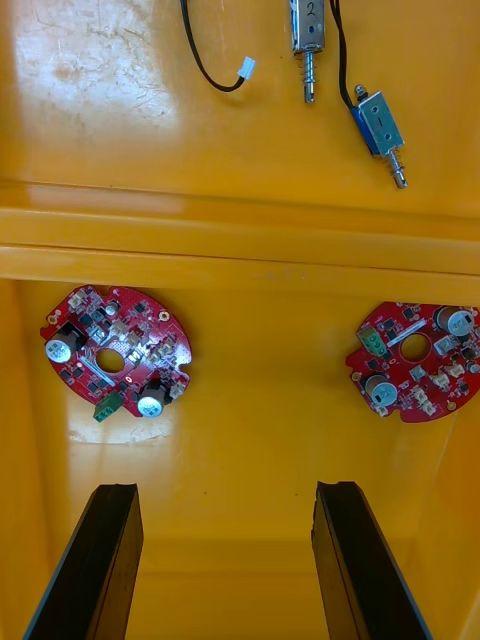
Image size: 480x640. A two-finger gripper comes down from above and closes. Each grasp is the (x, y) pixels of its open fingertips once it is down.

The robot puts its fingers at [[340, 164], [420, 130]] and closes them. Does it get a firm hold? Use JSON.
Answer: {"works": true}

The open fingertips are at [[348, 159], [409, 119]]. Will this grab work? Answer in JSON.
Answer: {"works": true}

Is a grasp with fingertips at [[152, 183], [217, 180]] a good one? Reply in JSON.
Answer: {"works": false, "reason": "misses"}

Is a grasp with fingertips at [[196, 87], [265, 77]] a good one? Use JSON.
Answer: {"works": true}

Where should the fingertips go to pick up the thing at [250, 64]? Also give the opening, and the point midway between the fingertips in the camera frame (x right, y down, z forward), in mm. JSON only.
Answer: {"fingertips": [[225, 118], [226, 45]], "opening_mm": 33, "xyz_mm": [-2, -115, 197]}

